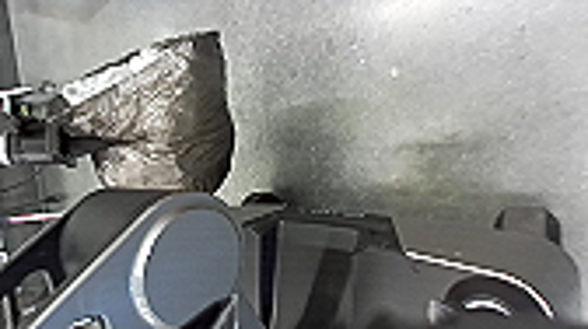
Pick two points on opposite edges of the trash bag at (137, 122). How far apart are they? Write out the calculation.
Real span ~ 25.4 cm
Endpoints: (77, 131), (225, 109)
Span in pixels = sqrt((225 - 77)**2 + (131 - 109)**2) = 150 px
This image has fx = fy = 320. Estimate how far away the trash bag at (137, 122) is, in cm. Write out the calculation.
Distance from the camera = focal length * real span / span in pixels = 320 * 25.4 / 150 = 54.2 cm
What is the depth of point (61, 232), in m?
0.320
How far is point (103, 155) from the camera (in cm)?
56.5
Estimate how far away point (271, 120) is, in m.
0.868
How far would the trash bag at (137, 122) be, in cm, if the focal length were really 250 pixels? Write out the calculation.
Distance from the camera = focal length * real span / span in pixels = 250 * 25.4 / 150 = 42.3 cm
